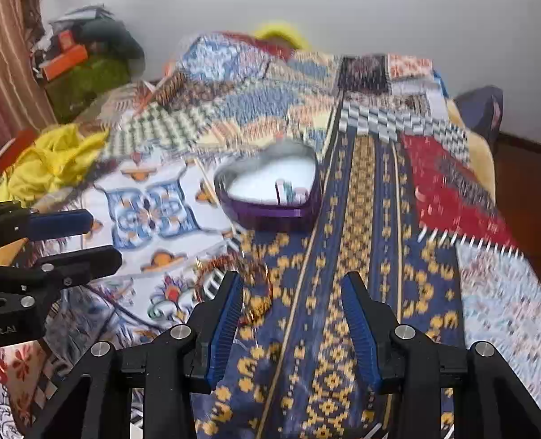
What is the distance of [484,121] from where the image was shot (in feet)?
3.129

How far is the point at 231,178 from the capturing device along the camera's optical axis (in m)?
0.269

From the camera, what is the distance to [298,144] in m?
0.276

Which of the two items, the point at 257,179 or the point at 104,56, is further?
the point at 104,56

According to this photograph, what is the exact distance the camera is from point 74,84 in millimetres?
1158

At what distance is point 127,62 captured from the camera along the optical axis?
1.440 meters

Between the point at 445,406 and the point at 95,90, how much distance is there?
1860 mm

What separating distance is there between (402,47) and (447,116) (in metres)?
0.898

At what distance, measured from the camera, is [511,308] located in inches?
5.89

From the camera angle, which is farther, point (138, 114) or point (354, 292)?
point (138, 114)

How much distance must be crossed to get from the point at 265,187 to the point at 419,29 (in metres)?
1.364

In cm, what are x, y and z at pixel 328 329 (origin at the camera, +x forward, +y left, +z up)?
(16.8, -3.7, -7.2)

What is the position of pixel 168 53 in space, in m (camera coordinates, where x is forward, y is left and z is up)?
(1.407, 0.654, 1.018)

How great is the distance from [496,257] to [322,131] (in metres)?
0.248

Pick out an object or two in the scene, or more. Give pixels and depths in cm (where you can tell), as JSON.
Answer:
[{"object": "box", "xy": [271, 193], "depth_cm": 24.1}, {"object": "jewelry", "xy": [249, 278]}]

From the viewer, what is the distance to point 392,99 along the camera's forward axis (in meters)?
0.564

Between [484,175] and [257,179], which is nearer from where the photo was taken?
[257,179]

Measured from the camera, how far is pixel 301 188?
0.240 metres
